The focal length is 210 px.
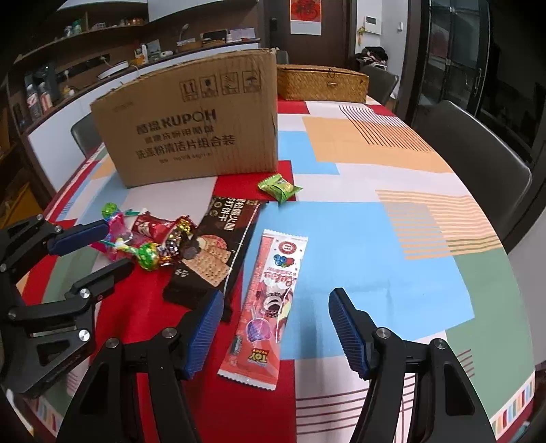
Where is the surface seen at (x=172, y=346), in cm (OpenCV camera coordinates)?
(-4.1, 4.4, 6.7)

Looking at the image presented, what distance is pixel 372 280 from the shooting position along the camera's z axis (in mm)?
160

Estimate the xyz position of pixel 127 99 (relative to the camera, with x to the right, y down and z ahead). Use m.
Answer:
(-0.161, -0.147, 0.148)

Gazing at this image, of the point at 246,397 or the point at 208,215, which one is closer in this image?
the point at 246,397

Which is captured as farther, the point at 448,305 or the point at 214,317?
the point at 448,305

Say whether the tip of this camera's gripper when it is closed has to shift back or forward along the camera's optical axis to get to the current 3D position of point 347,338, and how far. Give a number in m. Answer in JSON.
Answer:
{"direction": "back", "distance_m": 0.048}

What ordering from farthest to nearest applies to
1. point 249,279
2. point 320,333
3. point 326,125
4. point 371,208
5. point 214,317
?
1. point 326,125
2. point 371,208
3. point 249,279
4. point 320,333
5. point 214,317

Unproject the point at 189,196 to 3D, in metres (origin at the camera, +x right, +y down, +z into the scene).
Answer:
(-0.102, -0.046, 0.232)

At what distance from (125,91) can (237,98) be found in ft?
0.421

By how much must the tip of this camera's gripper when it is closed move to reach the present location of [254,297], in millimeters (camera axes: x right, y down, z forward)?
(-17, 8, 15)

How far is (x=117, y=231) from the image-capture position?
0.174 meters

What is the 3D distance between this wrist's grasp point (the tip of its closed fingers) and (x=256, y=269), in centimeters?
3.7

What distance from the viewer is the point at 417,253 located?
0.173m

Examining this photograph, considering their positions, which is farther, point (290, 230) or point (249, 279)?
point (290, 230)

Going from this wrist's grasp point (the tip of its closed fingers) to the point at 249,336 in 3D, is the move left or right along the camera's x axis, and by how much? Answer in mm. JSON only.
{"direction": "left", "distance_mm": 19}

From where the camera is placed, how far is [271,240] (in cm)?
17.6

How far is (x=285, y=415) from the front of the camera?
3.87 inches

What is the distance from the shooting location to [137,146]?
7.87 inches

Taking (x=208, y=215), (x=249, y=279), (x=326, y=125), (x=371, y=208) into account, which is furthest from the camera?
(x=326, y=125)

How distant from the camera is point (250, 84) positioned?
15.9 centimetres

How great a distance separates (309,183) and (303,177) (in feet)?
0.041

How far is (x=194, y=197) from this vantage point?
23.1cm

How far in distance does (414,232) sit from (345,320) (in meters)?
0.161

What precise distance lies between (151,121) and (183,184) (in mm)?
94

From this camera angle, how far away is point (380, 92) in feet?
1.750

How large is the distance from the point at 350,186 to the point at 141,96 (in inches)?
10.23

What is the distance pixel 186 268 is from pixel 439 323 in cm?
21.8
